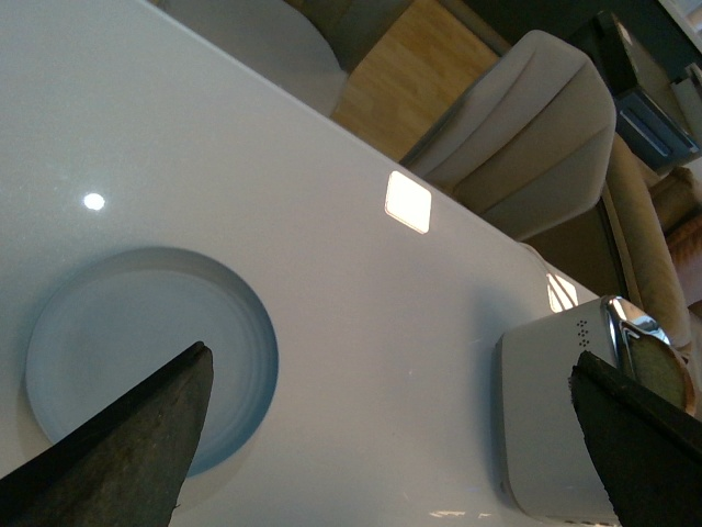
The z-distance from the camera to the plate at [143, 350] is 14.4 inches.
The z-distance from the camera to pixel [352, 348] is 19.9 inches.
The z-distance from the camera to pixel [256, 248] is 19.1 inches.
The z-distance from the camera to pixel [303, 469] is 16.2 inches.
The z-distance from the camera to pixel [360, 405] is 18.8 inches.
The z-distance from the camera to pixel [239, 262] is 18.2 inches.
